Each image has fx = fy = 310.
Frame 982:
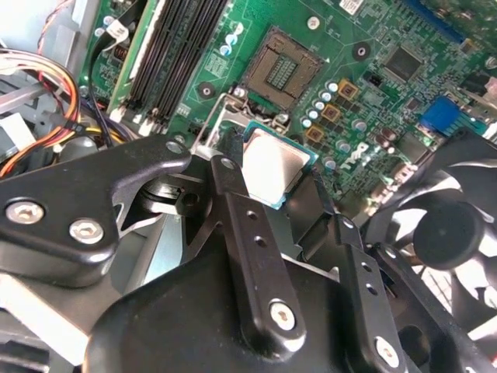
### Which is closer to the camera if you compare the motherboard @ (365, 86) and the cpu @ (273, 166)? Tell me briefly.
the cpu

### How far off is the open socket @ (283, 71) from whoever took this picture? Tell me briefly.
20.6 cm or so.

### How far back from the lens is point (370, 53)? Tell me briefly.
About 20.0 cm.

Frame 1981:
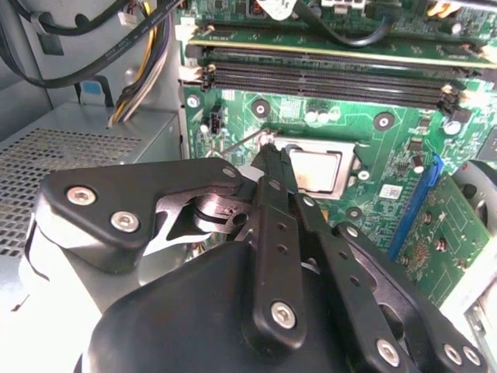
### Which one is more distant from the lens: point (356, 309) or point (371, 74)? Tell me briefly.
The more distant is point (371, 74).

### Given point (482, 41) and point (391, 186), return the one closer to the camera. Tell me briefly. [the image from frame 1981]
The nearer one is point (482, 41).

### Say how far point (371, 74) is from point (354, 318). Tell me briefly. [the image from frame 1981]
approx 14.1 cm

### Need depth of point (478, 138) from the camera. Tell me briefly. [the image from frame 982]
Roughly 15.9 cm.

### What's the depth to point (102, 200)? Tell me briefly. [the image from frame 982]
Close to 7.2 cm.

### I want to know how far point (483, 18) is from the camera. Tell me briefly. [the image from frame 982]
Point (483, 18) sits about 14.4 cm away.

